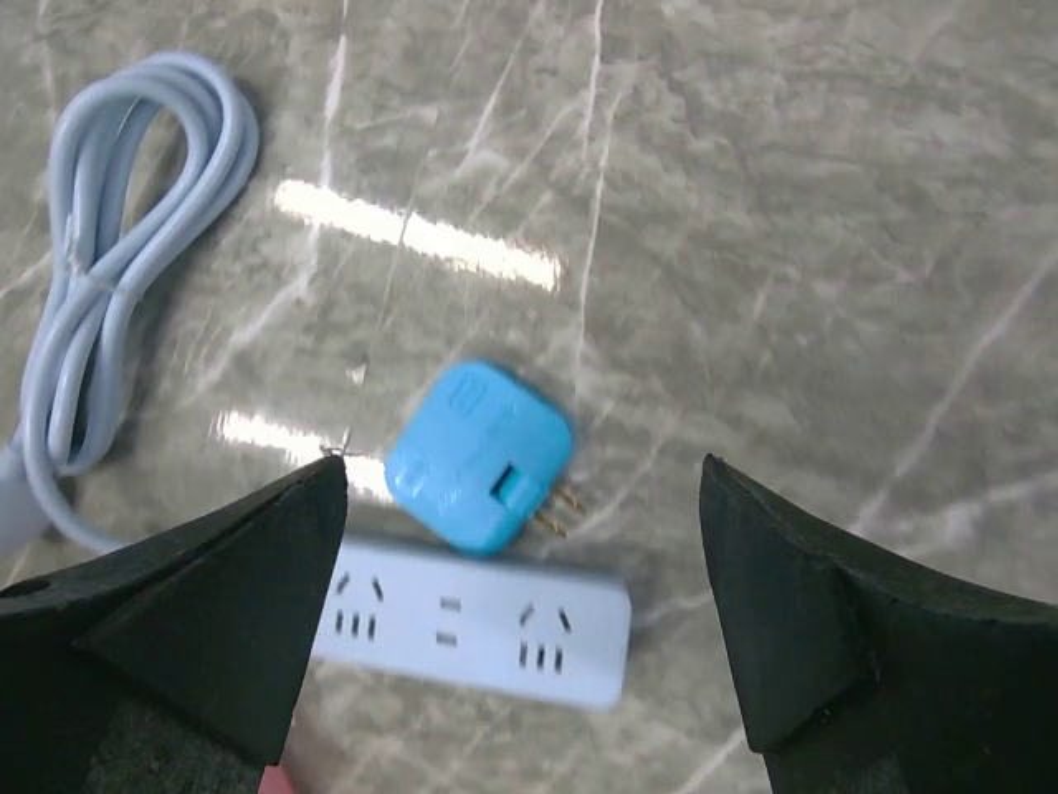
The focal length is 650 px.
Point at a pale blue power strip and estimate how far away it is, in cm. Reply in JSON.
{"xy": [481, 636], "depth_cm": 23.5}
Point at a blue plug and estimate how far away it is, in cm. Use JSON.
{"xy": [481, 462], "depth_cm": 24.1}
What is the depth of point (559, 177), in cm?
24.1
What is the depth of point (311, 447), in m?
0.268
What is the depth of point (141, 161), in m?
0.265
